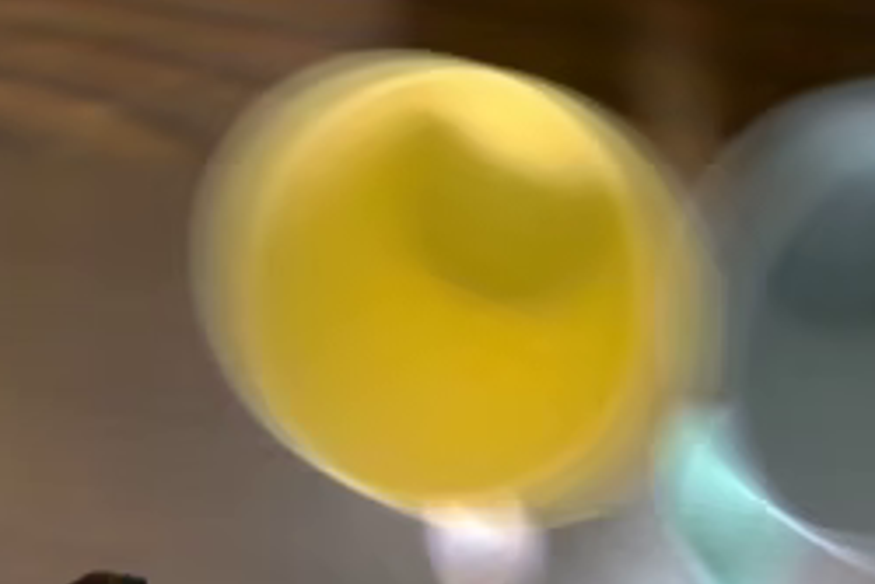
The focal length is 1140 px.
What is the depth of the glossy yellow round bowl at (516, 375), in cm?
19.8
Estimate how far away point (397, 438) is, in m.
0.195
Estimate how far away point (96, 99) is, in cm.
26.4
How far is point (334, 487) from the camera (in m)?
0.283
